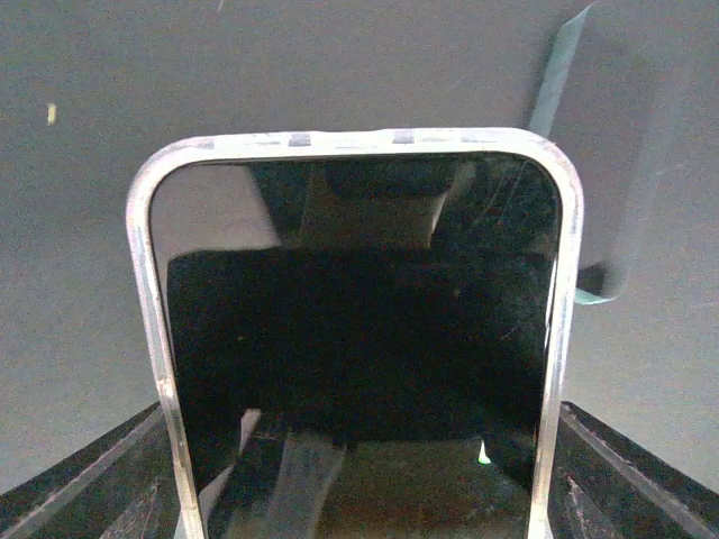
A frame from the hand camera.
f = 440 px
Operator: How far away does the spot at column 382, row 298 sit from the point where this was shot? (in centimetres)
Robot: 7.9 centimetres
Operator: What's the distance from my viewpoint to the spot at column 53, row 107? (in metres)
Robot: 0.178 metres
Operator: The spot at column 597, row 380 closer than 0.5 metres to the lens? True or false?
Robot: True
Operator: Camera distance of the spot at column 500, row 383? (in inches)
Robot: 3.2 inches
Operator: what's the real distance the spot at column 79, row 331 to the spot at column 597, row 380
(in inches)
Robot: 10.1 inches
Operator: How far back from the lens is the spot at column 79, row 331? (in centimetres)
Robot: 18.0 centimetres
